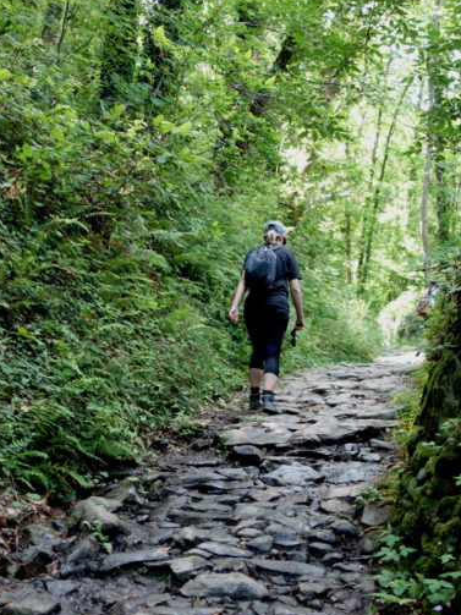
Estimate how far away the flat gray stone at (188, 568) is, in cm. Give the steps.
Opposite edges: (168, 565), (207, 565)
True size ≈ 30.7 cm
Size in the image = 207 - 168 = 39 px
Focal length ≈ 670 px
Depth = focal length × true size / size in the image = 670 × 30.7 / 39 = 527.4 cm
